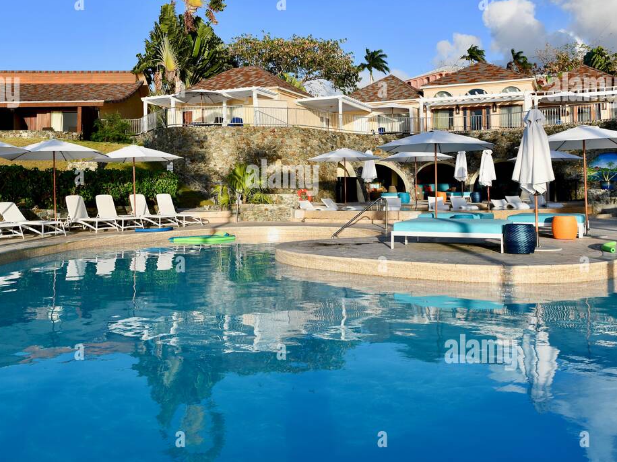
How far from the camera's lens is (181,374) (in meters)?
5.22

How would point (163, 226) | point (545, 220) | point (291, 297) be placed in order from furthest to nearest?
point (163, 226)
point (545, 220)
point (291, 297)

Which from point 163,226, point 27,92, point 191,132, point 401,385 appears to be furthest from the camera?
point 27,92

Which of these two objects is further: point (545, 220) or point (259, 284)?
point (545, 220)

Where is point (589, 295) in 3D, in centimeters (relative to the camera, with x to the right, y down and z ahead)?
(404, 93, 828)

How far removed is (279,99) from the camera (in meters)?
30.7

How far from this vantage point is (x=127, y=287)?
9.26 metres

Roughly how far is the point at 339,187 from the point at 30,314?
2390 centimetres

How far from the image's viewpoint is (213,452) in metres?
3.80

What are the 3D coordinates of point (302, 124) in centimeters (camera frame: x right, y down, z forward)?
(-37, -606, 3126)

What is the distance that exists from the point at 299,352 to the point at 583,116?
27613 millimetres

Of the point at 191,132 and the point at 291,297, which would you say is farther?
the point at 191,132

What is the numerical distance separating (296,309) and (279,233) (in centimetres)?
945

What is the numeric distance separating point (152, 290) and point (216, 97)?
21.0 metres

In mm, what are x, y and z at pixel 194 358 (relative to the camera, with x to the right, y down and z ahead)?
(-1165, 1293, 5667)

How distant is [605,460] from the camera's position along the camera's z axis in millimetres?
3741

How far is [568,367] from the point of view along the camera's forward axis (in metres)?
5.42

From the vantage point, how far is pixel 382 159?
20282 mm

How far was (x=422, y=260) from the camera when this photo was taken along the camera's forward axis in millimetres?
9560

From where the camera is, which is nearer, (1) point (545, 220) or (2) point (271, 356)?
(2) point (271, 356)

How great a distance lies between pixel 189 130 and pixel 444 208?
13.2 metres

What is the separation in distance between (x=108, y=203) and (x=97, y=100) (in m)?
18.9

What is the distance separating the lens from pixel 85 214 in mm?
16396
